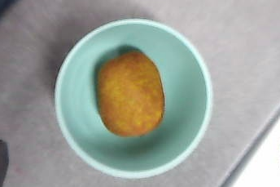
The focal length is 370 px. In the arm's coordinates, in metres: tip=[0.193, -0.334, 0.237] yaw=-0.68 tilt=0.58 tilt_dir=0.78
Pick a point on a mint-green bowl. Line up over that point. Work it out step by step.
Mint-green bowl: pixel (76, 108)
Going straight down, the gripper lands at: (130, 144)
Offset right in the picture ≈ -0.046 m
Offset up in the picture ≈ 0.030 m
Picture right, in the arm's axes = (cos(yaw), sin(yaw)) = (cos(-0.68), sin(-0.68)) = (0.778, -0.629)
Picture up, in the arm's axes = (-sin(yaw), cos(yaw)) = (0.629, 0.778)
Move = offset right * picture right + offset up * picture up = -0.046 * (0.778, -0.629) + 0.030 * (0.629, 0.778) = (-0.017, 0.052) m
Target = tip + move = (0.193, -0.334) + (-0.017, 0.052) = (0.176, -0.282) m
Length of the move = sqrt((-0.017)^2 + 0.052^2) = 0.055 m
Lined up to begin with (within 0.02 m)? 0.055 >= 0.02, so no
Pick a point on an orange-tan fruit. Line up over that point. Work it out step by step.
Orange-tan fruit: pixel (129, 92)
Going straight down, the gripper lands at: (130, 144)
Offset right in the picture ≈ -0.001 m
Offset up in the picture ≈ 0.041 m
Picture right, in the arm's axes = (cos(yaw), sin(yaw)) = (cos(-0.68), sin(-0.68)) = (0.778, -0.629)
Picture up, in the arm's axes = (-sin(yaw), cos(yaw)) = (0.629, 0.778)
Move = offset right * picture right + offset up * picture up = -0.001 * (0.778, -0.629) + 0.041 * (0.629, 0.778) = (0.025, 0.033) m
Target = tip + move = (0.193, -0.334) + (0.025, 0.033) = (0.218, -0.301) m
Length of the move = sqrt(0.025^2 + 0.033^2) = 0.041 m
Lined up to begin with (within 0.02 m)? 0.041 >= 0.02, so no
